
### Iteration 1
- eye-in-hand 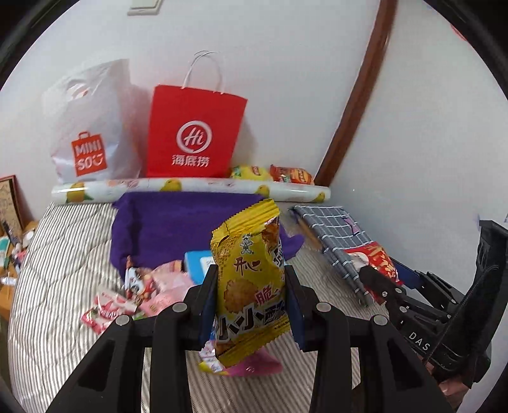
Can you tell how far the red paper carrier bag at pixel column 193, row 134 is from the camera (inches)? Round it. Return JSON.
{"value_in": 16}
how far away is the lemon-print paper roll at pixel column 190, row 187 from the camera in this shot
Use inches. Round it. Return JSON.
{"value_in": 18}
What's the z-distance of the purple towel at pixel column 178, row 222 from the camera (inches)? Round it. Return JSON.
{"value_in": 16}

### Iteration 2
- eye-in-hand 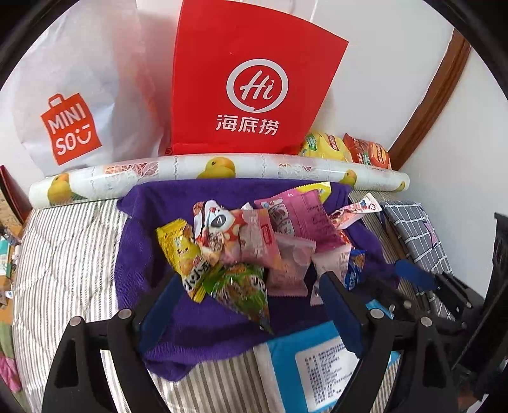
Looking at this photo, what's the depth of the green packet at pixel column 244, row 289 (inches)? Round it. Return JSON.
{"value_in": 6}
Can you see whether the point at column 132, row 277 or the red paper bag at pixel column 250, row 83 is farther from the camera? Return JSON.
{"value": "red paper bag at pixel column 250, row 83"}
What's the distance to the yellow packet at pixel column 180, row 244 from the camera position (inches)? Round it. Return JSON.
{"value_in": 7}
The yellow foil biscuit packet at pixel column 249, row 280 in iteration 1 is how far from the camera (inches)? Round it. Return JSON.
{"value_in": 4}
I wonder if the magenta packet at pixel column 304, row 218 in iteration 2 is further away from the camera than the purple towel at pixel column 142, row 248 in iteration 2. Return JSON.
{"value": true}
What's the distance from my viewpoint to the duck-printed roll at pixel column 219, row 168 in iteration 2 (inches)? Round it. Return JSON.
{"value_in": 10}
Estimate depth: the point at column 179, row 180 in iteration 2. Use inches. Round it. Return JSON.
{"value_in": 9}
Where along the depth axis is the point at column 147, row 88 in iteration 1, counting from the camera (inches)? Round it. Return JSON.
{"value_in": 15}
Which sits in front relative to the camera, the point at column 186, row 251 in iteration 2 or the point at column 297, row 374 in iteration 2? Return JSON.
{"value": "point at column 297, row 374 in iteration 2"}
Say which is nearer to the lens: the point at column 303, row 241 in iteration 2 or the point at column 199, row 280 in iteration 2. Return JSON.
{"value": "point at column 199, row 280 in iteration 2"}
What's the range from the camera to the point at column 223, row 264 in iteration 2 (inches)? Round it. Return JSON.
{"value_in": 7}
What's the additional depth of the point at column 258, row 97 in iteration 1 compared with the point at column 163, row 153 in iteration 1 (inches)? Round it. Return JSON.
{"value_in": 4}
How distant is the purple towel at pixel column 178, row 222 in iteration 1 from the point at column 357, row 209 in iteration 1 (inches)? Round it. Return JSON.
{"value_in": 26}
